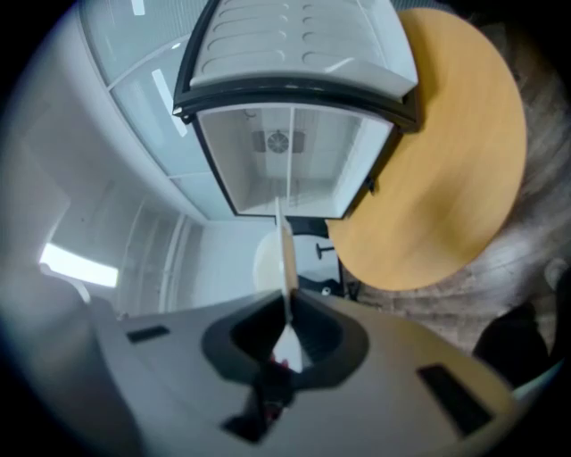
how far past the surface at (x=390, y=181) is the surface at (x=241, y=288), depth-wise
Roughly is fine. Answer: Looks like 1.6 m.
